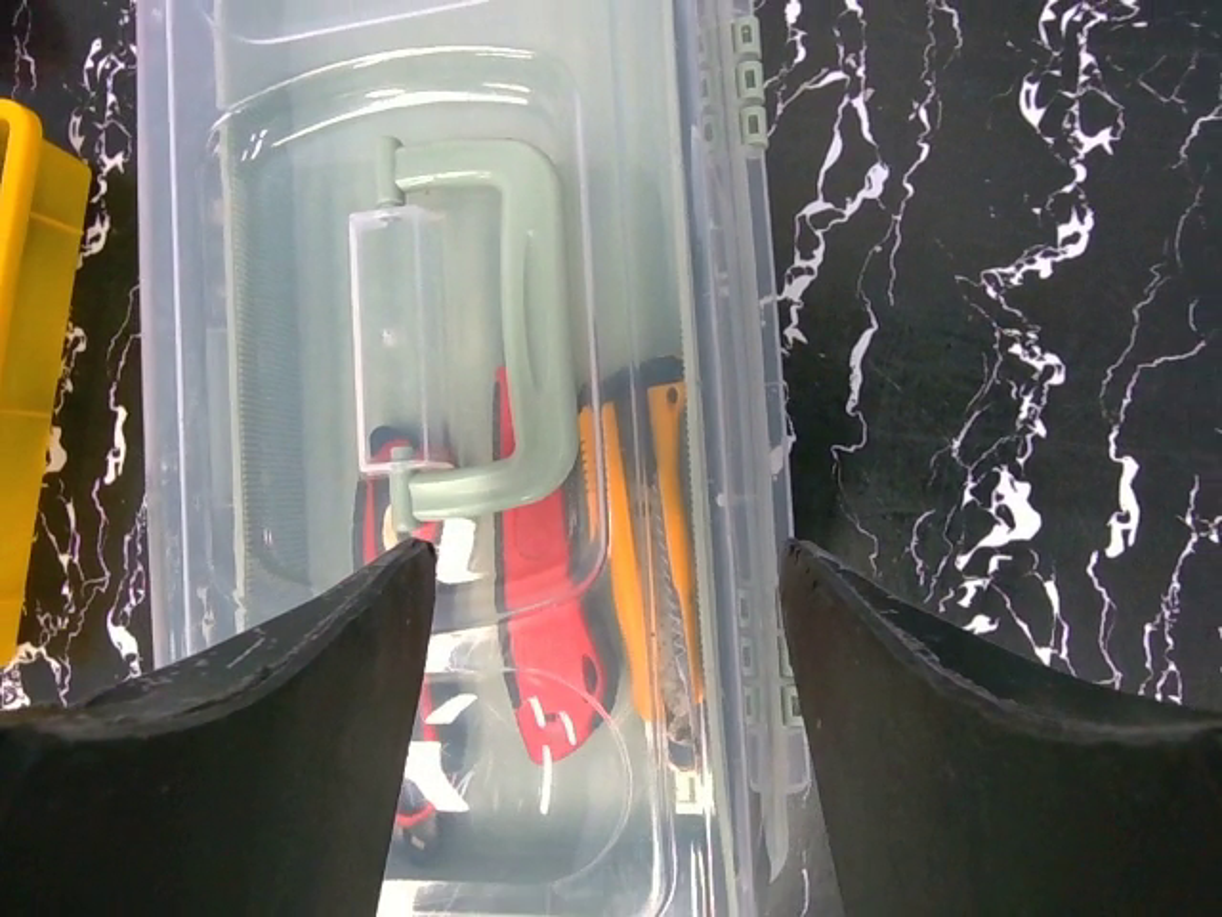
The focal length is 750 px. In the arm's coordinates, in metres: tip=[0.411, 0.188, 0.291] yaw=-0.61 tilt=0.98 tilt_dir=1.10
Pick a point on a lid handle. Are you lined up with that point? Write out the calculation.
Lid handle: pixel (541, 325)
Going straight down, the gripper lands at: (717, 548)
Error right in the picture ≈ -0.033 m
Error up in the picture ≈ 0.068 m
Picture right, in the arm's axes = (cos(yaw), sin(yaw)) = (cos(-0.61), sin(-0.61)) = (0.820, -0.573)
Picture up, in the arm's axes = (-sin(yaw), cos(yaw)) = (0.573, 0.820)
Move = error right × picture right + error up × picture up = -0.033 × (0.820, -0.573) + 0.068 × (0.573, 0.820) = (0.012, 0.075) m
New position = tip + move = (0.411, 0.188) + (0.012, 0.075) = (0.423, 0.263) m
Length of the move = √(0.012² + 0.075²) = 0.076 m
Lined up (within 0.02 m)? 0.076 ≥ 0.02, so no
